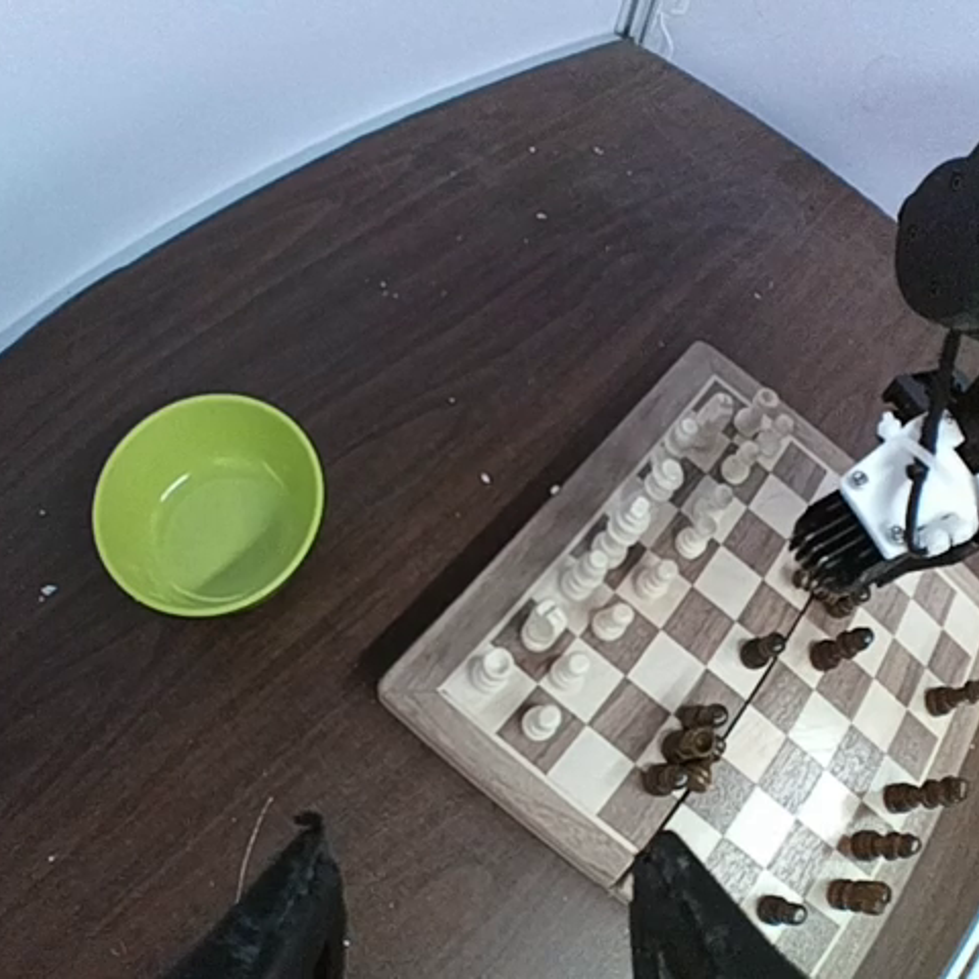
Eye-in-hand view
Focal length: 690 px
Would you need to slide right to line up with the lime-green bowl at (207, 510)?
No.
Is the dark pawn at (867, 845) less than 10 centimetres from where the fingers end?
No.
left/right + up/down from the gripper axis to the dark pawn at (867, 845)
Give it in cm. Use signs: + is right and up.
(+19.1, -18.3)
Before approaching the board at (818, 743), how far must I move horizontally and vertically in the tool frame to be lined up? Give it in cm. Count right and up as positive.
(+17.0, -15.2)
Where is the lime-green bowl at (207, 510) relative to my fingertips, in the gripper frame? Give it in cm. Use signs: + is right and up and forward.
(-14.7, -5.4, +24.4)
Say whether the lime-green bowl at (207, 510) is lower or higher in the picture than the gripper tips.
Higher.
